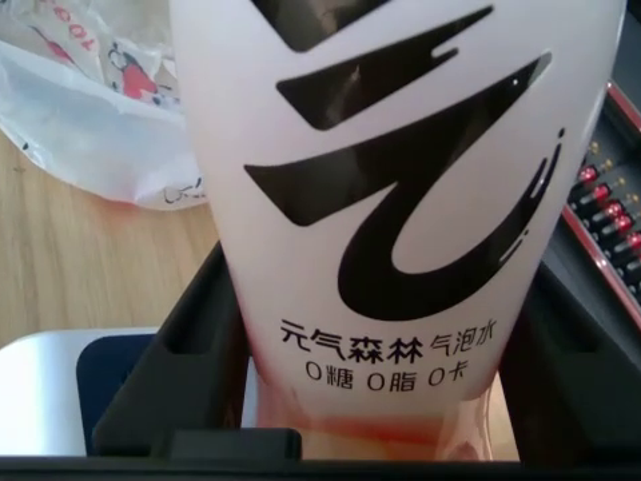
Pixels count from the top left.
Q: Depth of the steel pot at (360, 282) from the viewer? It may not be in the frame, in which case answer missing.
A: missing
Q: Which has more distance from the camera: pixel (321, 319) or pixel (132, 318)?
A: pixel (132, 318)
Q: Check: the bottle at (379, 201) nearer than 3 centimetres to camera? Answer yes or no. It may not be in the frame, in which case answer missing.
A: no
